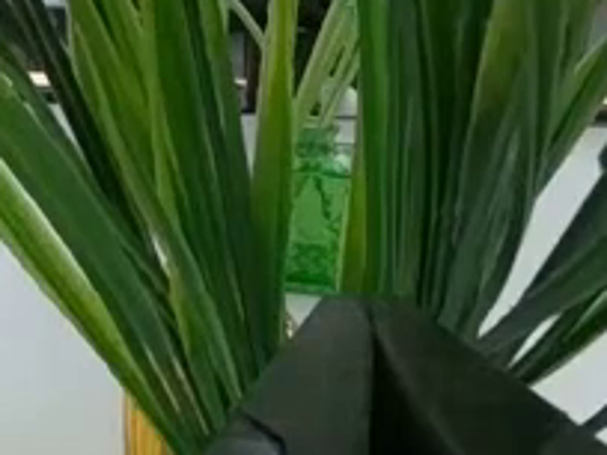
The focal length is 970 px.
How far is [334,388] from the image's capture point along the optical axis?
0.08 m

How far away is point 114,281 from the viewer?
146mm

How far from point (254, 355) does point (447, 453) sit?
0.08 meters

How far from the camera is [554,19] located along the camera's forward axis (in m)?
0.12

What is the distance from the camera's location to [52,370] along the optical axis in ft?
1.43

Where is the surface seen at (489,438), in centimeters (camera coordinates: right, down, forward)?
(1.3, 1.5, 7.1)

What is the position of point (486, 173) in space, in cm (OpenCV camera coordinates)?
(2.5, -0.8, 13.3)

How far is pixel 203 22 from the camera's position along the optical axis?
13.8cm

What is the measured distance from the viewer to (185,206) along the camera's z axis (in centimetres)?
14.6

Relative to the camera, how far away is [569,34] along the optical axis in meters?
0.12

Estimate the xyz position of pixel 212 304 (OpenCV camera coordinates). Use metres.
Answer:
(-0.014, 0.012, 0.149)

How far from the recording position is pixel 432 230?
137 millimetres

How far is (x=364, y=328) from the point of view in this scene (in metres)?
0.10
